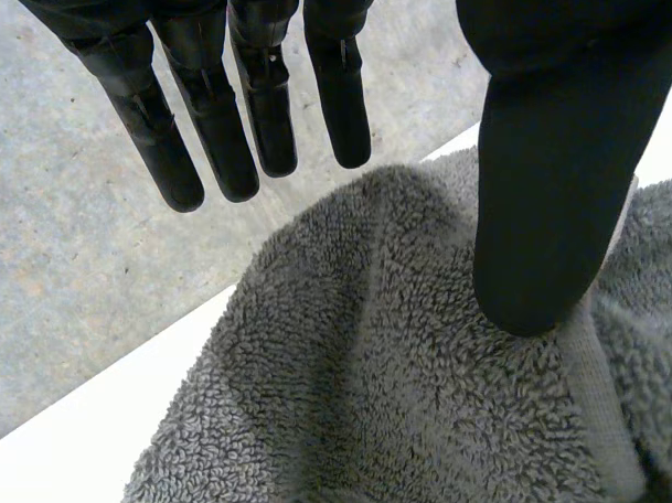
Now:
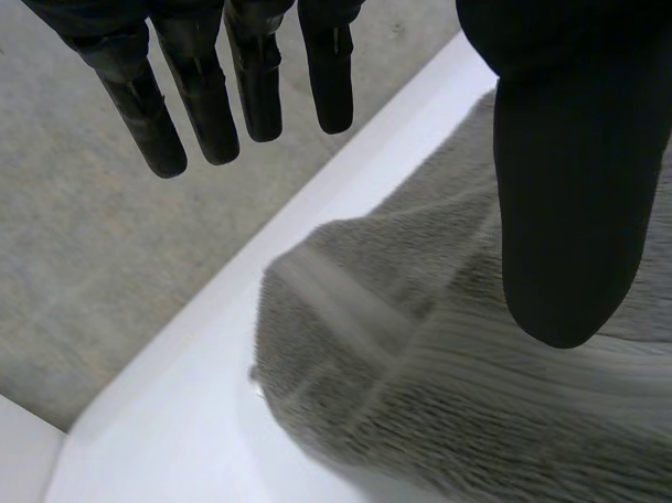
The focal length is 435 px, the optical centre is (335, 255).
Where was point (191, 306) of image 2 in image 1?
[93, 381]
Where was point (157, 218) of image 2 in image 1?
[79, 285]
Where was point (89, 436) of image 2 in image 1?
out of view
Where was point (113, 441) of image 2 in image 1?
out of view
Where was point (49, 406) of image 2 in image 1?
out of view
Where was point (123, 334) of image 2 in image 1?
[14, 398]
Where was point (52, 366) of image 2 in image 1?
out of view
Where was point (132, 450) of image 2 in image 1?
out of view
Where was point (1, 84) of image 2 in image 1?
out of view
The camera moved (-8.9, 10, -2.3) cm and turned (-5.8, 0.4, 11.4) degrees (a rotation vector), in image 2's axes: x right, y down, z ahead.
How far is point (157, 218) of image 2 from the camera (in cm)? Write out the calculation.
Same point in image 1: (79, 285)
Lens distortion: small
Without the rotation = (79, 285) rotated by (5.8, -0.4, -11.4) degrees = (84, 291)
Parallax in x = 84 - 157 = -73 px
Pixels from centre = 84 - 335 = -251 px
Depth = (focal length * move right - pixels from centre * move ahead) / parallax = (435 * (-8.9) - (-251) * (-2.3)) / (-73) = (-3871.5 - 577.3) / (-73) = -4448.8 / (-73) = 60.9 cm
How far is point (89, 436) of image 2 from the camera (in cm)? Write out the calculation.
Same point in image 1: out of view, so can't triangulate
Depth: about 50.8 cm
